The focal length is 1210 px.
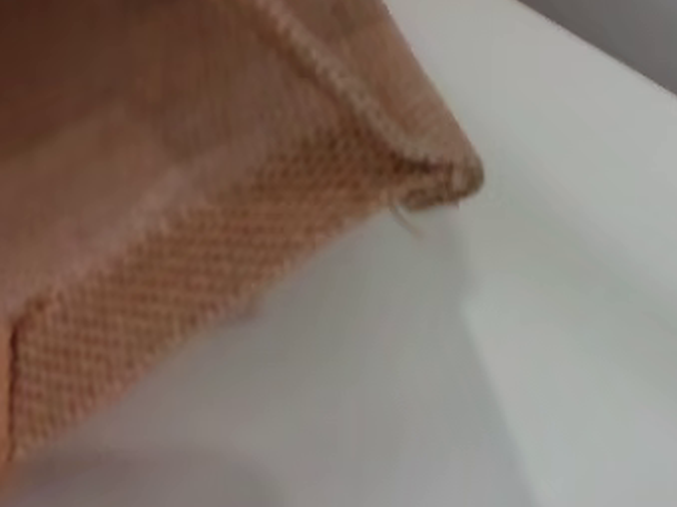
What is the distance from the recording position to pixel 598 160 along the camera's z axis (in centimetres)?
31.9

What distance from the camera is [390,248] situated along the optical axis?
0.989 feet

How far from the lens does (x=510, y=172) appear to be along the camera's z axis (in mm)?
317

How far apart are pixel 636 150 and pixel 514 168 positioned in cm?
3.3

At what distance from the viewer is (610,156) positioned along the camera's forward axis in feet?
1.05

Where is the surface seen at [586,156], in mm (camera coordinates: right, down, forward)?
(66, -26, 320)

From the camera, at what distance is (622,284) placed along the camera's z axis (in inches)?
11.49

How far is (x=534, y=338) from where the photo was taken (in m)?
0.28

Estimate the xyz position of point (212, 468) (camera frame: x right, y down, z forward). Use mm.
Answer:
(-27, 47, 263)

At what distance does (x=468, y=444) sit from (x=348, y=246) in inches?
2.50

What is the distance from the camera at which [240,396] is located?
0.27m

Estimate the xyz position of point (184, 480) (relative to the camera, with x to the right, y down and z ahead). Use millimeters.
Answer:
(-33, 49, 261)

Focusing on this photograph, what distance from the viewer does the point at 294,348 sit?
282 millimetres

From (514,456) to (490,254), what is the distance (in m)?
0.06

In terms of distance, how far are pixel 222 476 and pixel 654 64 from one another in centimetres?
20.6

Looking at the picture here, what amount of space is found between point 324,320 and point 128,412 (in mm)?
50

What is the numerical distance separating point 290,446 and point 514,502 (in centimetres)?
5.0

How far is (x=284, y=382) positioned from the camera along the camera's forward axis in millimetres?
277
